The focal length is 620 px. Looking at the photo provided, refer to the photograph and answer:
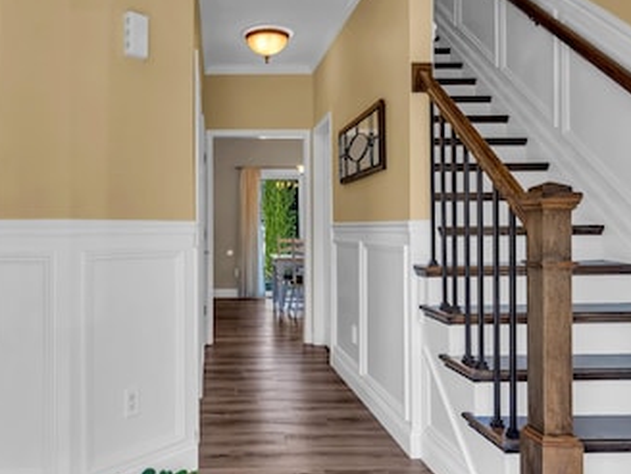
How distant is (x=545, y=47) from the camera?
348 cm

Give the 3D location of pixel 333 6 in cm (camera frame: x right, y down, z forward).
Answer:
(11, -157, 427)

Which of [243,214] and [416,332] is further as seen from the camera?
[243,214]

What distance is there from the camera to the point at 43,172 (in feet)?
7.28

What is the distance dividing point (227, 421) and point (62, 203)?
174 cm

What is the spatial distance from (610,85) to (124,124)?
220 cm

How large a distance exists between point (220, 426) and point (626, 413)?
6.19ft

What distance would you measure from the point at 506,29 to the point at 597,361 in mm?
2070

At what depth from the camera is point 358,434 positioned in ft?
11.1

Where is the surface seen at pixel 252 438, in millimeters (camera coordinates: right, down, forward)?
(-333, 1023, 3208)

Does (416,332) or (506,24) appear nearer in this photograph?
(416,332)

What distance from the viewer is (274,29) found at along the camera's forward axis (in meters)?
4.07

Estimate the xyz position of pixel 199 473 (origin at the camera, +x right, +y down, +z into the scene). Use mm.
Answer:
(-521, 1033, 2731)

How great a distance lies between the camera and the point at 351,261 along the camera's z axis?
4.37 m

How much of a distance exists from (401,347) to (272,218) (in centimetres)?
759

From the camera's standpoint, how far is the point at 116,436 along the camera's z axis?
2.45 metres

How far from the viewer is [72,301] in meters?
2.27

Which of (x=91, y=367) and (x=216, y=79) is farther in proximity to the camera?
(x=216, y=79)

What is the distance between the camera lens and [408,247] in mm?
3160

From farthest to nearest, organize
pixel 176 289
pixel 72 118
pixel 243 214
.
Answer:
1. pixel 243 214
2. pixel 176 289
3. pixel 72 118

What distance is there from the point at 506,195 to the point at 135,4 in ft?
5.33

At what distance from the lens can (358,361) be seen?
4.11m

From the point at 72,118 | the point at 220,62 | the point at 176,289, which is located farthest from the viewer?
the point at 220,62
